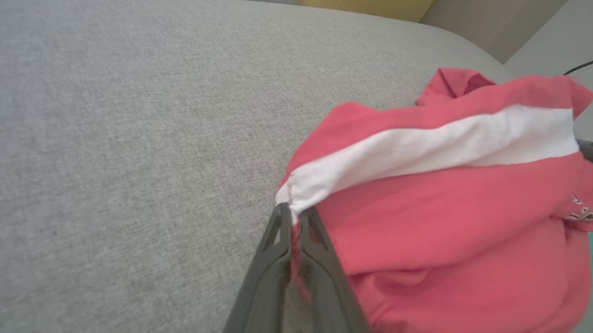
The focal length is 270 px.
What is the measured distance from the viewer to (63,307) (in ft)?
0.246

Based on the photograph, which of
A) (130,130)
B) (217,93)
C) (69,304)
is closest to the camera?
(69,304)

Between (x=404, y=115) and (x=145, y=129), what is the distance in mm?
115

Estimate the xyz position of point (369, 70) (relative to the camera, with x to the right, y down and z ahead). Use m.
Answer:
(0.065, -0.085, 0.241)

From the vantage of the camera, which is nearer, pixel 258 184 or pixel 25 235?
pixel 25 235

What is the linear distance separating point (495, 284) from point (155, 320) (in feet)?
0.417

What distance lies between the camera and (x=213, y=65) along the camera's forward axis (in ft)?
0.563

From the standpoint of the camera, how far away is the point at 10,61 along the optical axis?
0.411 feet

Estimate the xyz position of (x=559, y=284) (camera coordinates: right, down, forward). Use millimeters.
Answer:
(113, 50, 105)

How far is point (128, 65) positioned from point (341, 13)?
28.6 centimetres

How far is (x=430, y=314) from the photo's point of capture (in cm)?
8.8

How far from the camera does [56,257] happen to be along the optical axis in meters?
0.082

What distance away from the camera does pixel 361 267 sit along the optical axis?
0.092 m

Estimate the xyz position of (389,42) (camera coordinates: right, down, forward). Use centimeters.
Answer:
(10.8, -14.4, 31.7)

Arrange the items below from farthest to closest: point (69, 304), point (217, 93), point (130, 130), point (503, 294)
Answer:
point (217, 93), point (130, 130), point (503, 294), point (69, 304)

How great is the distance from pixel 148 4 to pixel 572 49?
0.878 m

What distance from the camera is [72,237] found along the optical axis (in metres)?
0.087

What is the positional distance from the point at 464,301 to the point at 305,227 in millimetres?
68

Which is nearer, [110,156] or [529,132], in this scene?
[110,156]

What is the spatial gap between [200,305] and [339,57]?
0.718 ft

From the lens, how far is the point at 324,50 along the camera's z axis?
0.239 m

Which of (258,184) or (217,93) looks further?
(217,93)

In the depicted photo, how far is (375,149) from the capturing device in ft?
0.326
